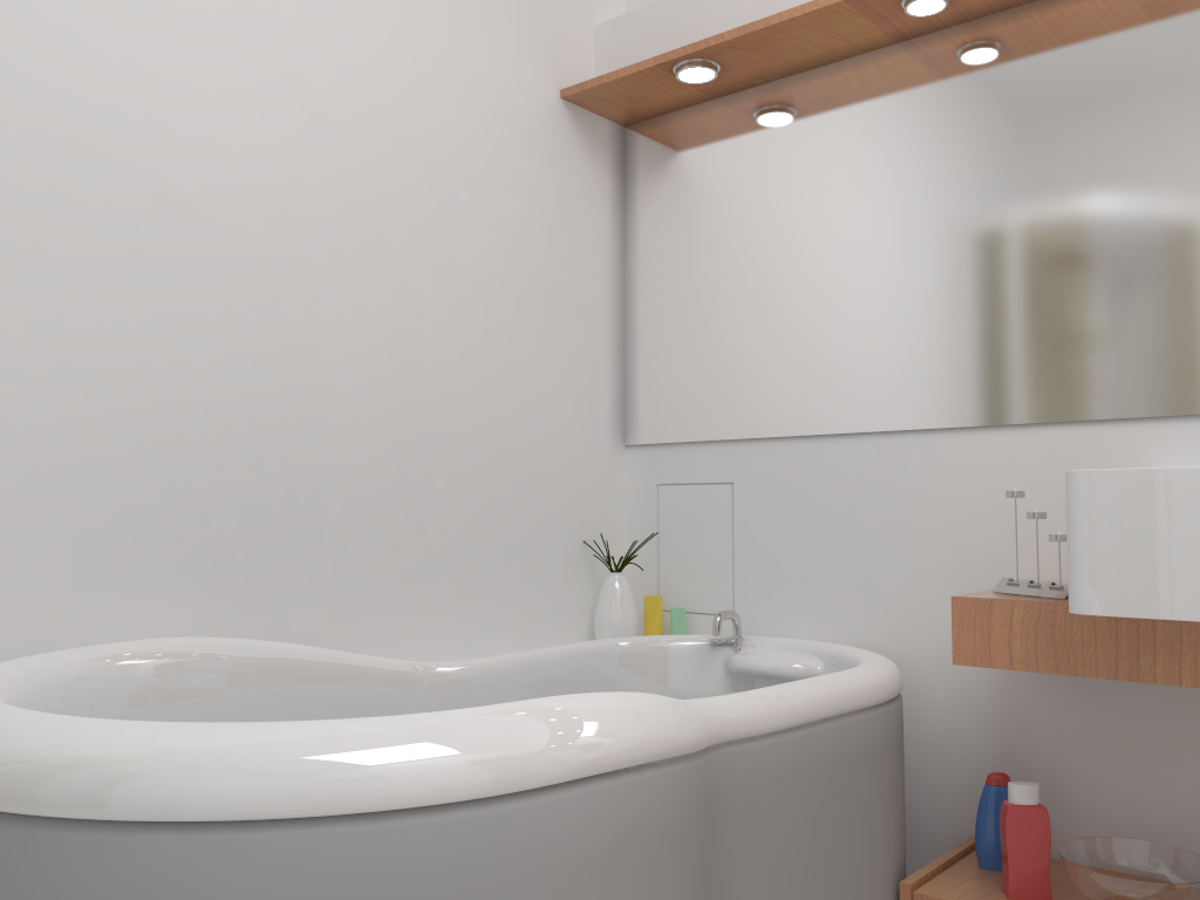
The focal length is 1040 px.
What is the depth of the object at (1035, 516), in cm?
191.5
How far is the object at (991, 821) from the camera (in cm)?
202.4
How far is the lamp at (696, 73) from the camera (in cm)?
250.1
